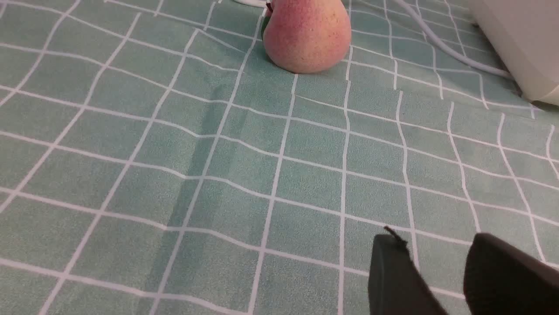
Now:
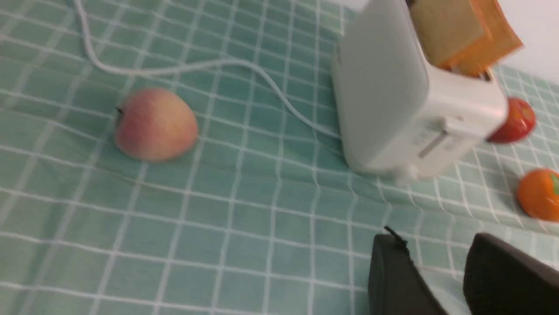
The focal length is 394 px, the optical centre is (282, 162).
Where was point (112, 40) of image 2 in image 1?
out of view
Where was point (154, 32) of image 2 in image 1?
out of view
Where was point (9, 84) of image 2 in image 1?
[149, 4]
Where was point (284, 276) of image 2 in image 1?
[489, 205]
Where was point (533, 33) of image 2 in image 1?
out of view
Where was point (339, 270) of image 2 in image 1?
[555, 206]
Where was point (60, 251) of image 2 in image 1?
[221, 146]
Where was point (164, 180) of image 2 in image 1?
[321, 94]
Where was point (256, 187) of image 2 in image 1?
[424, 111]
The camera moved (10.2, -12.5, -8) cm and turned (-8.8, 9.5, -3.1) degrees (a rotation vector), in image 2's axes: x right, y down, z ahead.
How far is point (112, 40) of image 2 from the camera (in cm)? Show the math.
In image 1: out of view, so can't triangulate
Depth ≈ 47.5 cm
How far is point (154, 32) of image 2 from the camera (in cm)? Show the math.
In image 1: out of view, so can't triangulate
Depth ≈ 51.2 cm
